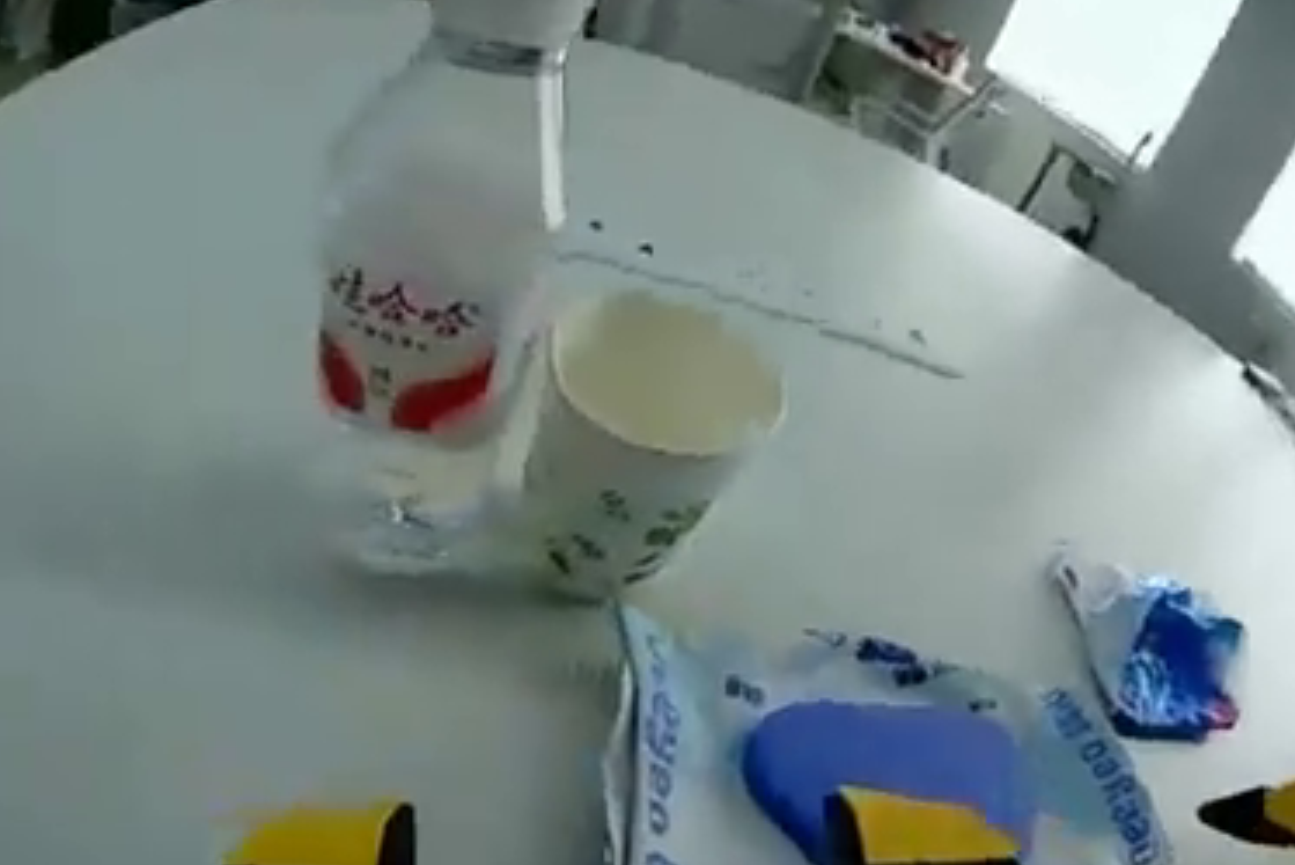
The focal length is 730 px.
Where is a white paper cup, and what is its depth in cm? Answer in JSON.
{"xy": [661, 401], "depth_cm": 20.8}
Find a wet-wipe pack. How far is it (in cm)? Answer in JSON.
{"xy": [730, 741], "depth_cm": 19.7}
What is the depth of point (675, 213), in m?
0.48
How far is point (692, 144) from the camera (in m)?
0.61
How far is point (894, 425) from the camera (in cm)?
37.9
